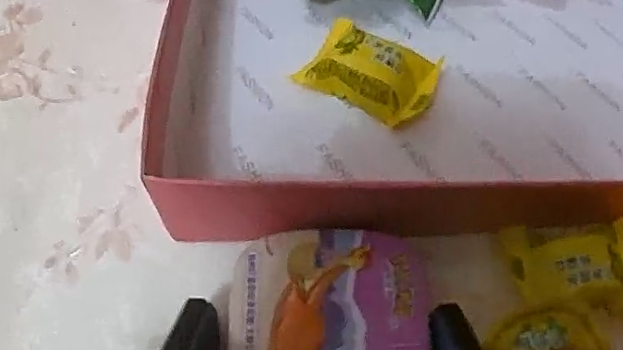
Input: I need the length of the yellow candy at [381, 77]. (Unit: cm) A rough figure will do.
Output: The physical length of the yellow candy at [381, 77] comes to roughly 4 cm.
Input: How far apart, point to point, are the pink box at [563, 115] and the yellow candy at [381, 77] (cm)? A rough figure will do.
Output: distance from the pink box at [563, 115] to the yellow candy at [381, 77] is roughly 7 cm
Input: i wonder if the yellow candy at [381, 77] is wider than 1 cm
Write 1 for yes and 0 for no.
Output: 1
